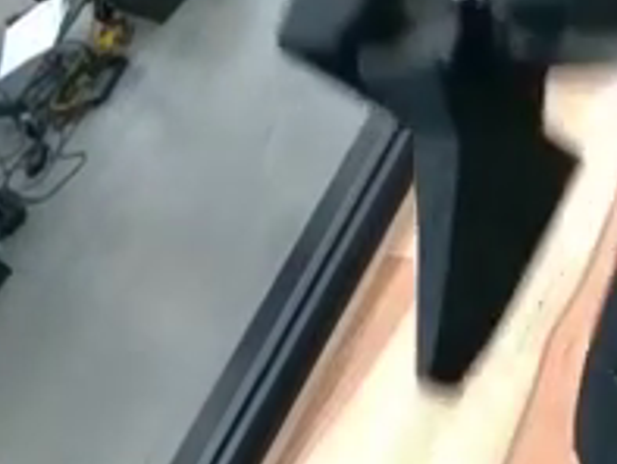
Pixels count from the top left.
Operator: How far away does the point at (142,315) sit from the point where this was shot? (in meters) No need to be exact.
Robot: 2.40m.
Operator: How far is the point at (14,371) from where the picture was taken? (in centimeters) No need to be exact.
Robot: 260cm.
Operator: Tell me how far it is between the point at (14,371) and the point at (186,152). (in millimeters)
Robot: 746mm.
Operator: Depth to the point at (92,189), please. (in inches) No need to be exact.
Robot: 116in.
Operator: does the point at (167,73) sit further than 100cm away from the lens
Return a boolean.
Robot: True
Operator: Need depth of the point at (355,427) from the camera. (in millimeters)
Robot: 509mm.
